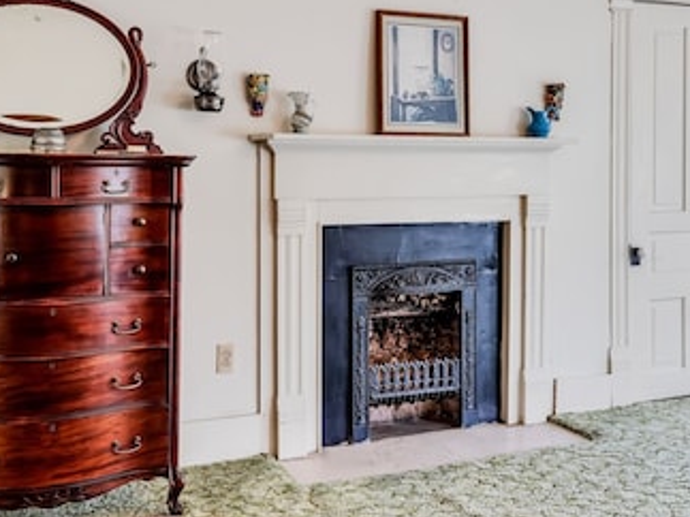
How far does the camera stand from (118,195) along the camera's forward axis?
304 centimetres

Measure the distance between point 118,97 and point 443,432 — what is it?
1.99 meters

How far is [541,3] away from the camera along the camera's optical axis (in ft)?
13.7

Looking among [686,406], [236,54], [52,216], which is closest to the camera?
[52,216]

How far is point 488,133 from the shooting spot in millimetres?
4146

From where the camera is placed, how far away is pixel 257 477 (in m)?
3.62

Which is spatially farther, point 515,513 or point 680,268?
point 680,268

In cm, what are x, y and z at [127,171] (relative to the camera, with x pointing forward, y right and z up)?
(306, -70, 28)

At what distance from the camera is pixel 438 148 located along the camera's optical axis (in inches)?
156

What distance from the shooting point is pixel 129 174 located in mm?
3061

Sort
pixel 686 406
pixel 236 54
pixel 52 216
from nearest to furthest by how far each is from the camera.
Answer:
pixel 52 216
pixel 236 54
pixel 686 406

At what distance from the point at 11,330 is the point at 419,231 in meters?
1.76

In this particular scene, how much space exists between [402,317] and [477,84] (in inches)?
43.2

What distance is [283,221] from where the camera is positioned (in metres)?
3.78

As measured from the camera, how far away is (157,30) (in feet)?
11.7

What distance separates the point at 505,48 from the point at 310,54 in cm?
94

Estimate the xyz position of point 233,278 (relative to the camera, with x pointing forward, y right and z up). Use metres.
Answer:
(3.77, -0.44, -0.08)

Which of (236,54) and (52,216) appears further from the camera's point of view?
(236,54)

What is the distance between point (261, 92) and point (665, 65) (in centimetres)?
212

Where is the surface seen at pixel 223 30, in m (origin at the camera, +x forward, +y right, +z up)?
(3.66, -0.48, 0.90)

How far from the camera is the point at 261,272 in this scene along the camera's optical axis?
3799mm

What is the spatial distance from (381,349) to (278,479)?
0.80 meters
